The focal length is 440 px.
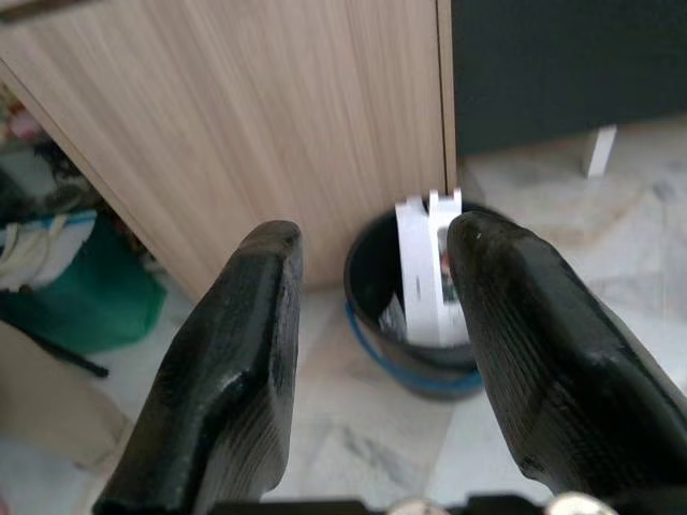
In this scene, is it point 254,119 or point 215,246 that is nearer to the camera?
point 254,119

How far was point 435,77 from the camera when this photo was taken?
1.895 ft

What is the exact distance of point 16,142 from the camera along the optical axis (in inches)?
37.23

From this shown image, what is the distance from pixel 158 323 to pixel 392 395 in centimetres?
60.0

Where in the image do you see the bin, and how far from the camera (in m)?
[370, 327], 0.613 m

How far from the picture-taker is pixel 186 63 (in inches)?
21.45

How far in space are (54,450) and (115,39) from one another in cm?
65.2

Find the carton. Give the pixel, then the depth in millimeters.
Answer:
(421, 269), 729 millimeters

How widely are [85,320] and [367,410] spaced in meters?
0.650

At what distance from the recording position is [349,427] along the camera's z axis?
0.814 m

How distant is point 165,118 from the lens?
0.602 metres

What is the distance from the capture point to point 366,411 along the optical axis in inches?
32.50

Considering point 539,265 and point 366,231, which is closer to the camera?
point 539,265

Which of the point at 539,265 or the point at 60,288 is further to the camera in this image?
the point at 60,288

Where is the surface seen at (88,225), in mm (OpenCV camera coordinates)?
(-570, -61, 962)

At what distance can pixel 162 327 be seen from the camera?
1.044m

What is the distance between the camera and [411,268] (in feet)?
2.404

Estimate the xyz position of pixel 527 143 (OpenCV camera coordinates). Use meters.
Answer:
(0.368, -0.220, 0.860)

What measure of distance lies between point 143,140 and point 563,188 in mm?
916
